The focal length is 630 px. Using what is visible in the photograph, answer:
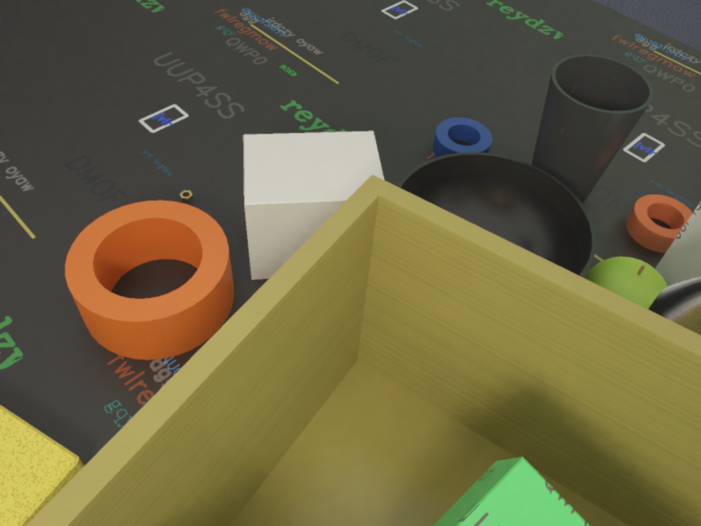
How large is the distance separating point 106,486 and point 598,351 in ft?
0.755

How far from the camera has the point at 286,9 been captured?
0.776 m

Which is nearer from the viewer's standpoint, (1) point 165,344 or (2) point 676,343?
(2) point 676,343

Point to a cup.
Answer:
(584, 129)

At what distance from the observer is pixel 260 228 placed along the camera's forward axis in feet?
1.511

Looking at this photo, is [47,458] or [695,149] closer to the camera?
[47,458]

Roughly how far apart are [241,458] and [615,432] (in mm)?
204

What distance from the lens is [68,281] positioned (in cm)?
43.5

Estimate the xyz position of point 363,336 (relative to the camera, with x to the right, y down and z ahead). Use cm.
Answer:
(0.9, 5.0, 43.3)

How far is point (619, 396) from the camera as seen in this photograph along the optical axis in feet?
1.069

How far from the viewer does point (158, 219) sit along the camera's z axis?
479 millimetres

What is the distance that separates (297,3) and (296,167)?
0.408 metres

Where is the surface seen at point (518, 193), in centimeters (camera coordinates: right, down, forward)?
(14.2, -5.9, 53.7)

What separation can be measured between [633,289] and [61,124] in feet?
1.739

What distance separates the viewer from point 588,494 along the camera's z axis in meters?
0.399

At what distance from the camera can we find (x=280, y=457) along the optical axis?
0.407 m

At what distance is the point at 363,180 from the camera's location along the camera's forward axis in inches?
18.21

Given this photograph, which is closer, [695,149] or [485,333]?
[485,333]
